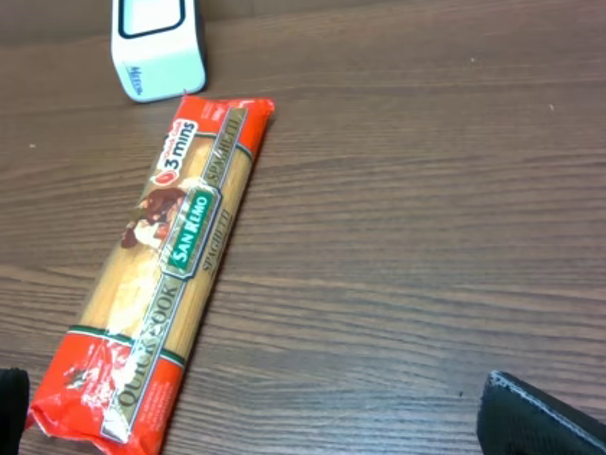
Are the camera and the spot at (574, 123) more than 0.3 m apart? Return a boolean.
True
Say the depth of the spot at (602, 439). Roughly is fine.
Approximately 7 cm.
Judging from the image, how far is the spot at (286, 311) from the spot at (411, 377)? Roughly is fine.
Approximately 9 cm.
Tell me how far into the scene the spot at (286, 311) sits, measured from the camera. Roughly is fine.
Approximately 32 cm.
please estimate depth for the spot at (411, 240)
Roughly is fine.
Approximately 34 cm.
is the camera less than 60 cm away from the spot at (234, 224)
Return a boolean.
True
